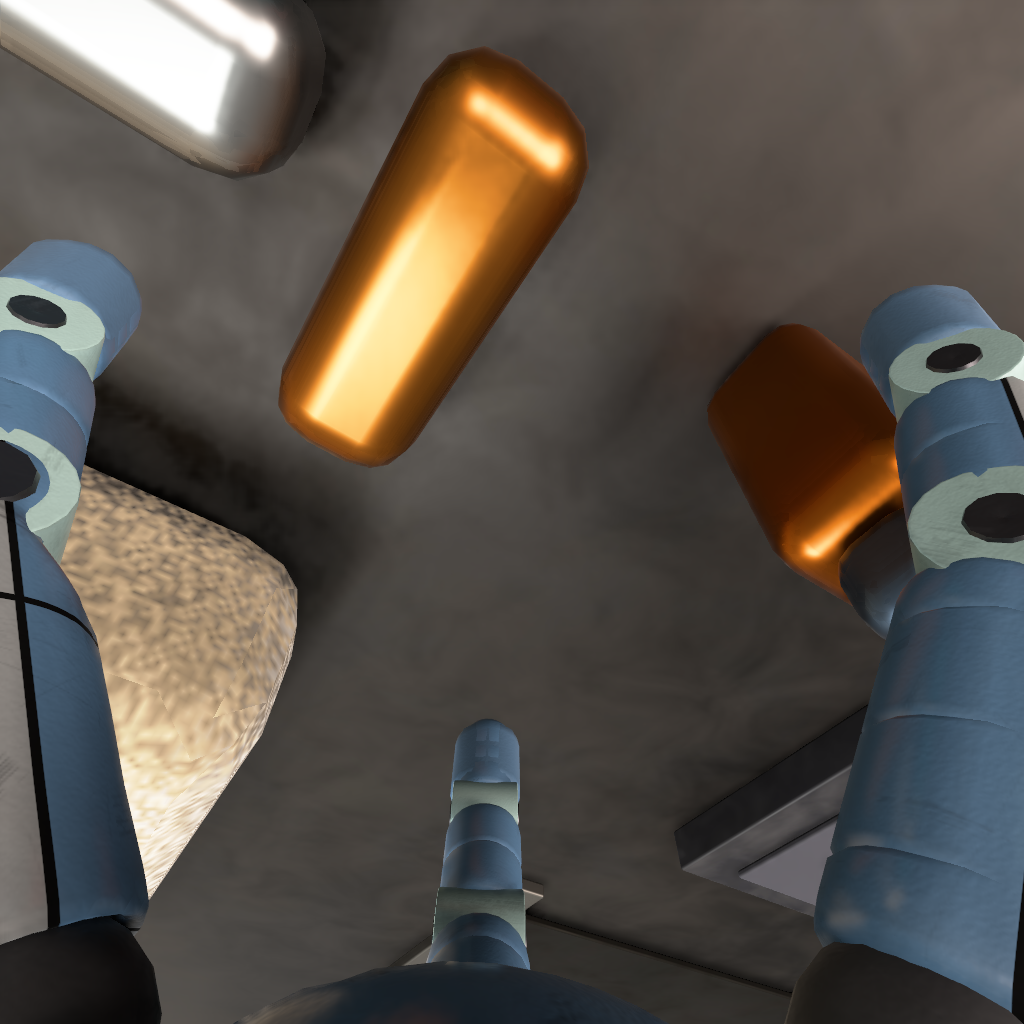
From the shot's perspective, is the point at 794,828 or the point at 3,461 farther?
the point at 794,828

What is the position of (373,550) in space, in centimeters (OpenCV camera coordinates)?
(-6.4, 1.8, 29.7)

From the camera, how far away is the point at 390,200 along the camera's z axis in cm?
17.0

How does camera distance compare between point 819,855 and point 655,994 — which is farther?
point 655,994

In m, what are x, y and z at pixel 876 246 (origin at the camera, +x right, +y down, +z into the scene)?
(0.125, -0.091, 0.218)

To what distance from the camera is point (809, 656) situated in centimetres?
33.7

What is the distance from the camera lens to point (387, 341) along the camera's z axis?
0.187 metres

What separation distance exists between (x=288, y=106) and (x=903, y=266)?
203 mm

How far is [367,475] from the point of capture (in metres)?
0.273

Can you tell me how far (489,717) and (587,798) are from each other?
10.4cm

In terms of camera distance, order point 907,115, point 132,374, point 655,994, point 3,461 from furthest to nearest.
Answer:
point 655,994 → point 132,374 → point 907,115 → point 3,461

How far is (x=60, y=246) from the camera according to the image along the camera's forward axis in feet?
0.330

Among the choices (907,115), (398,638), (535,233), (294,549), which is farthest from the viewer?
(398,638)

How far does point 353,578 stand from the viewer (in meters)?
0.307

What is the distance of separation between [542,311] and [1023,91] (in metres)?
0.158

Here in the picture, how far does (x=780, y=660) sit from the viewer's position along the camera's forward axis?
339mm

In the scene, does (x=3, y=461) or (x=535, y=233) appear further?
(x=535, y=233)

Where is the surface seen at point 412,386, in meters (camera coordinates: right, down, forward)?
(-0.031, -0.039, 0.197)

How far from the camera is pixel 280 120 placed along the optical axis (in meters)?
0.164

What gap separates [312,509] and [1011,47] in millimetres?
287

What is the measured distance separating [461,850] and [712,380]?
187 mm

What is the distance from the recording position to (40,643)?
2.23 inches

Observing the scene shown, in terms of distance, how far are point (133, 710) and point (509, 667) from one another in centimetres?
18.7
